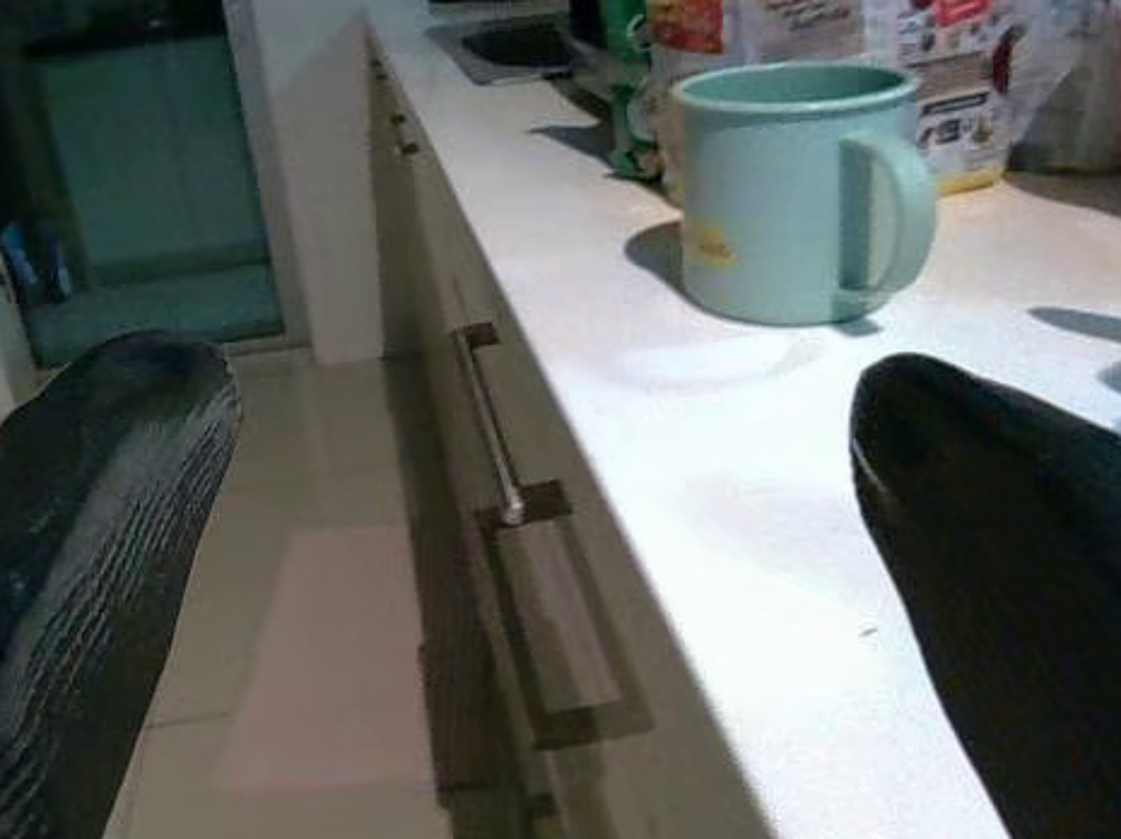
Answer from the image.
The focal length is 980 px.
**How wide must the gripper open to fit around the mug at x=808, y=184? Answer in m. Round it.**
0.09 meters

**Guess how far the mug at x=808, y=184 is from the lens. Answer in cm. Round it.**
32 centimeters

